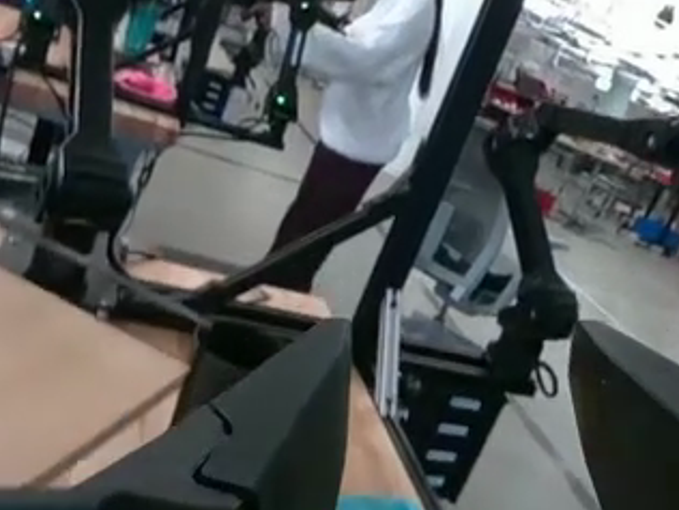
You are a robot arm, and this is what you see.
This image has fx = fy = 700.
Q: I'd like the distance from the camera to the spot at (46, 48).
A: Around 1708 millimeters
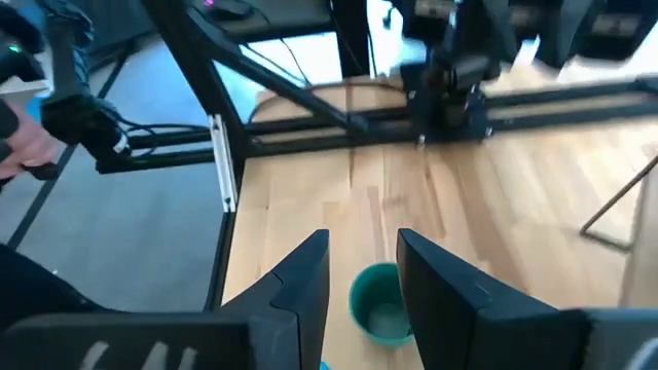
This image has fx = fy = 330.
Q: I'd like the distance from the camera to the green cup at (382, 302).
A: Around 425 millimeters
